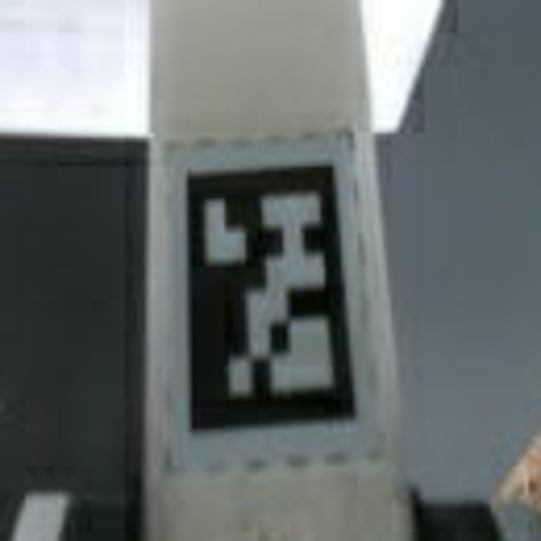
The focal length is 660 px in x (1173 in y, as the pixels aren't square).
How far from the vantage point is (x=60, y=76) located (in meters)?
0.144

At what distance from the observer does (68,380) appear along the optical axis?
273 millimetres

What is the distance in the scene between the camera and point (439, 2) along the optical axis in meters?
0.151

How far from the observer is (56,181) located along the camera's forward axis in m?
0.209

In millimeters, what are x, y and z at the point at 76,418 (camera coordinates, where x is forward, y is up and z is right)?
(289, -37, -86)

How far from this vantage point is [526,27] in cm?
20.3

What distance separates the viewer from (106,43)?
14.2 cm

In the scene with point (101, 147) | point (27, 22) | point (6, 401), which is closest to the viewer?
point (27, 22)

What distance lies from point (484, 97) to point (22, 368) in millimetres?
183

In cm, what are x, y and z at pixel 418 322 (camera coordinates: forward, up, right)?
(28.4, -1.2, 6.2)

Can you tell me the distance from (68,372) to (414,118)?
15.0 cm

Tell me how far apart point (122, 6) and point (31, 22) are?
0.064 ft

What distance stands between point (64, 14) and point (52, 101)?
0.045ft

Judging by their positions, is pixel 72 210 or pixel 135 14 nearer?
pixel 135 14

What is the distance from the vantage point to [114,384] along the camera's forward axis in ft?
0.915

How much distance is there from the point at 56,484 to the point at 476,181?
0.687 feet

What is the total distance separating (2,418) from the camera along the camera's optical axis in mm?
280

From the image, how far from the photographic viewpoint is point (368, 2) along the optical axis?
147mm

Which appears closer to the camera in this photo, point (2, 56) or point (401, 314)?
point (2, 56)

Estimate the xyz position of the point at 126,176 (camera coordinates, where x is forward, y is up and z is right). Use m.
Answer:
(0.213, 0.017, -0.047)

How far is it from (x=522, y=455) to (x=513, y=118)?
17.9 centimetres

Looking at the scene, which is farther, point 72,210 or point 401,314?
point 401,314

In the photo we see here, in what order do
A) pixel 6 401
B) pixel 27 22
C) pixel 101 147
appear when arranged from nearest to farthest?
pixel 27 22 < pixel 101 147 < pixel 6 401
